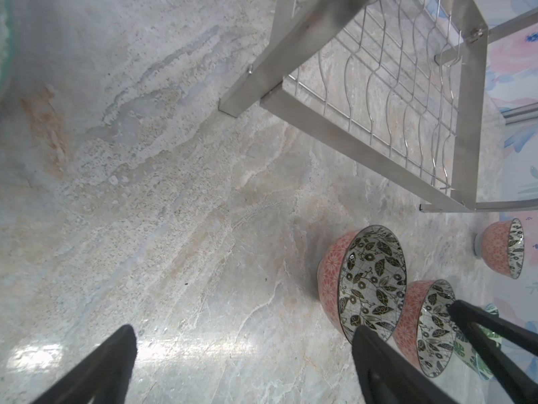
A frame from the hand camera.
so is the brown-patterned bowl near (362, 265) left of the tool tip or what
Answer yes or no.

No

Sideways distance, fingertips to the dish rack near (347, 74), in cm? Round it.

Right: 14 cm

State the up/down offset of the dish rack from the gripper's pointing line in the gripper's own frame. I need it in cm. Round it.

Up: 10 cm

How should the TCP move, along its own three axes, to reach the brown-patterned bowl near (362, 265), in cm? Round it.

Right: 15 cm, then down: 10 cm, then forward: 16 cm

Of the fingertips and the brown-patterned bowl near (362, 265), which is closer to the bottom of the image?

The fingertips

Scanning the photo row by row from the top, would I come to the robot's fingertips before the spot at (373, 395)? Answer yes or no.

Yes

